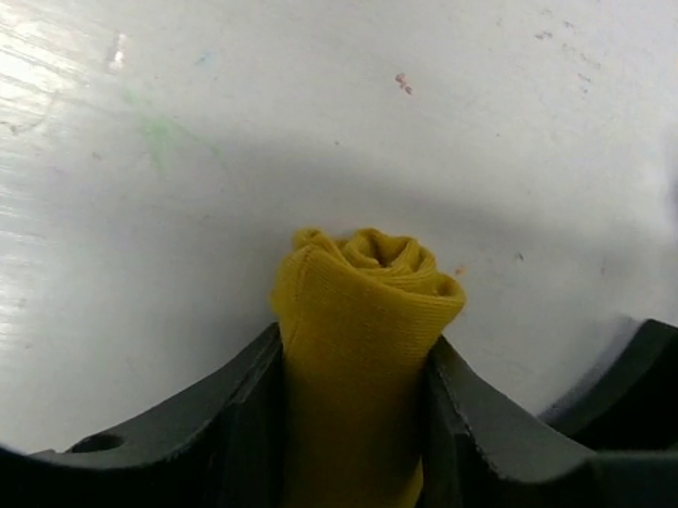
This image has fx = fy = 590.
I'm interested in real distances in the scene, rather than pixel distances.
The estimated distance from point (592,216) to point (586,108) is 35 millimeters.
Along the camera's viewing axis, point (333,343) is 115 millimeters out.
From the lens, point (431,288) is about 126 millimeters away.
